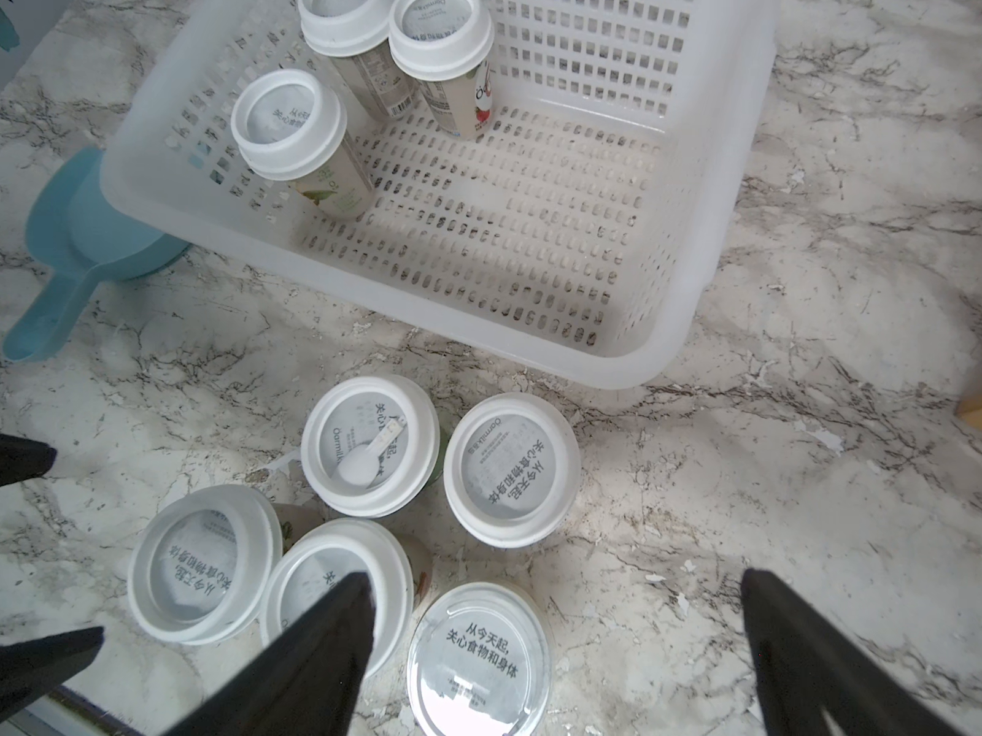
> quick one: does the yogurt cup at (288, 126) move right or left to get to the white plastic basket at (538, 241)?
right
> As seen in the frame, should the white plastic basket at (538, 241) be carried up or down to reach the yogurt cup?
up
